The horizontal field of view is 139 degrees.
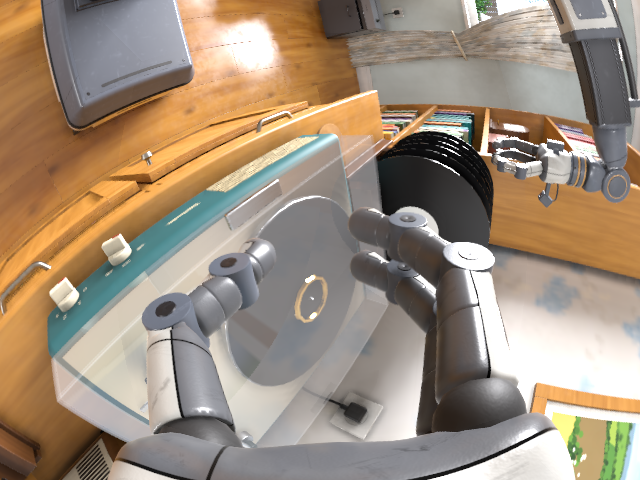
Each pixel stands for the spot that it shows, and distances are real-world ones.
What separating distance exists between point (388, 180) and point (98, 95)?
31.27 inches

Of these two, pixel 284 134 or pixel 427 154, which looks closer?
pixel 284 134

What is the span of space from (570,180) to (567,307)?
453 millimetres

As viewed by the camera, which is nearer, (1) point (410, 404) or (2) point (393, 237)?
(2) point (393, 237)

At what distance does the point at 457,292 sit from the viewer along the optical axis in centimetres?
6.0

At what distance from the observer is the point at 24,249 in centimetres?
38.4

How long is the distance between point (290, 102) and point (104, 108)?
1.095 metres

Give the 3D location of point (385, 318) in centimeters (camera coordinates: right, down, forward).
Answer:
(17.3, 20.7, 66.0)

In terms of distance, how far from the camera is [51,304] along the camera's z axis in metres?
0.158

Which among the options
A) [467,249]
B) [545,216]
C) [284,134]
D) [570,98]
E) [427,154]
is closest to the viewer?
[467,249]

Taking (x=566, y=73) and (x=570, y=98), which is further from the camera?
(x=570, y=98)

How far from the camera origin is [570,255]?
57.3 centimetres

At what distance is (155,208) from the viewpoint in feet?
0.814

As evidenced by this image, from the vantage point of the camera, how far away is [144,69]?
1.807ft

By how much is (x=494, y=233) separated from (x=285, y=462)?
0.900 metres

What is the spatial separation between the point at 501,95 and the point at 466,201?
175.0 cm

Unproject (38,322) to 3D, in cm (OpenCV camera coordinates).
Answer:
(-27.9, 8.2, 14.4)

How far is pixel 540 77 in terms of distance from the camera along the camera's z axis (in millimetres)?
1118

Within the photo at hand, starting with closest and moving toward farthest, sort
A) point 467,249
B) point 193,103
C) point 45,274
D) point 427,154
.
1. point 467,249
2. point 45,274
3. point 427,154
4. point 193,103

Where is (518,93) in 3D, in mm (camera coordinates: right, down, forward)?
(1412, -1042, 1297)

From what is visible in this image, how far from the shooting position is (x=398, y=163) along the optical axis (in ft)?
1.440

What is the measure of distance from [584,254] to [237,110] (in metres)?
1.545

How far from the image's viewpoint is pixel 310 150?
323mm
